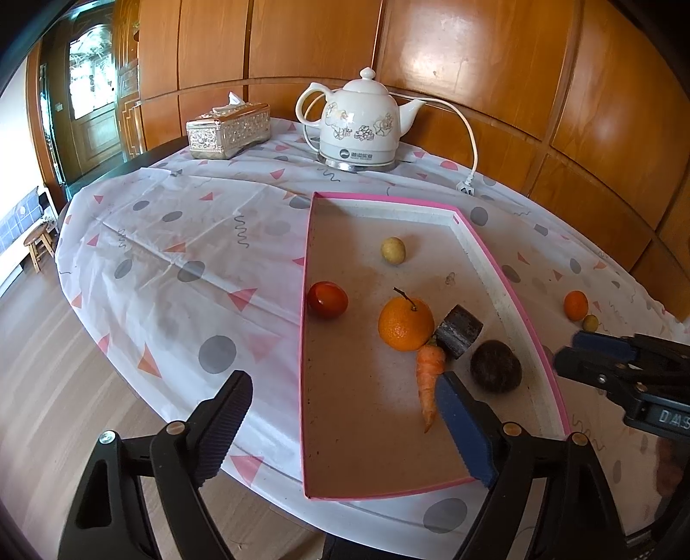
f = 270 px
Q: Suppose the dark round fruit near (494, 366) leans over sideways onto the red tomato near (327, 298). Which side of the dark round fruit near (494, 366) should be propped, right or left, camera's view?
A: left
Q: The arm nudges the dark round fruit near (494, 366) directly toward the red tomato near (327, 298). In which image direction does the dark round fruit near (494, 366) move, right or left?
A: left
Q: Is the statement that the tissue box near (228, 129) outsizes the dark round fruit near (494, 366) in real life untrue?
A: no
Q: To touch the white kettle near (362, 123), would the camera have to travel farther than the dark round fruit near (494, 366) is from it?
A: yes
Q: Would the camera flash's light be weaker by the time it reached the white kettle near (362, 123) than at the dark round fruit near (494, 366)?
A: yes
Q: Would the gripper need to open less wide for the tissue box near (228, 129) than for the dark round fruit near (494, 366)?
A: no
